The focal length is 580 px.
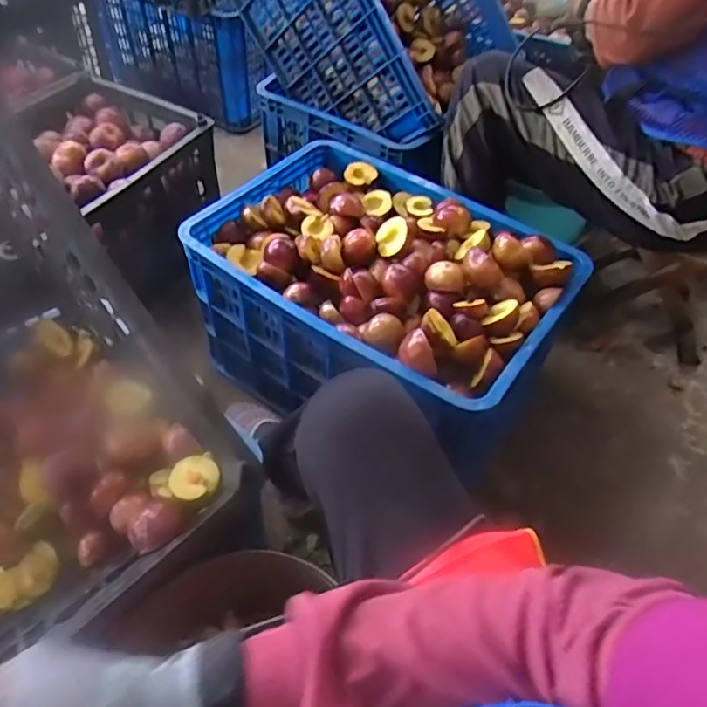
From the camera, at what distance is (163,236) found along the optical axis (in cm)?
109.9

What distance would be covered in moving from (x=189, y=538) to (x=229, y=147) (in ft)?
3.526

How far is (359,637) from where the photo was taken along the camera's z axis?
0.308 metres

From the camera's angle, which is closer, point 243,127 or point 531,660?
point 531,660

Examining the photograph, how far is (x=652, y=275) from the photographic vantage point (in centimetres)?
121.1

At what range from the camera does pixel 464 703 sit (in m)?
0.290

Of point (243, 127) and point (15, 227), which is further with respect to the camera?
point (243, 127)

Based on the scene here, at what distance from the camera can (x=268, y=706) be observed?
289 mm

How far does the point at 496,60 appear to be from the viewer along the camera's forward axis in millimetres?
904

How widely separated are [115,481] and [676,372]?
105.8cm

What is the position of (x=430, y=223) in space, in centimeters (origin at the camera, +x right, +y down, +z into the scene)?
(11.8, -19.8, 89.0)

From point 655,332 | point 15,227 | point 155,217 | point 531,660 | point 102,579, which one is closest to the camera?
point 531,660

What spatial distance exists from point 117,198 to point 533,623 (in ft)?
3.129

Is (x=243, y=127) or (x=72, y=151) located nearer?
(x=72, y=151)

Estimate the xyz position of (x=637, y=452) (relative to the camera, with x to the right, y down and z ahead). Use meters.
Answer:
(0.477, 0.166, 0.981)

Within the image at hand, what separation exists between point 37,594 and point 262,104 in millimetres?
984

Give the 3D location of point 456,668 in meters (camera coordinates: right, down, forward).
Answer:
(0.052, 0.160, 0.297)

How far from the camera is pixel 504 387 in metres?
0.718

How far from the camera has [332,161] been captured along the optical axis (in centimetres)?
105.6

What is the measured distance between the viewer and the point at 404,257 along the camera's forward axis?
2.844 ft

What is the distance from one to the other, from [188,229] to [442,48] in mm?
707

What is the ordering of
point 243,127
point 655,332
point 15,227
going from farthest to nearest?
point 243,127 > point 655,332 > point 15,227

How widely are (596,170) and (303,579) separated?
2.429ft
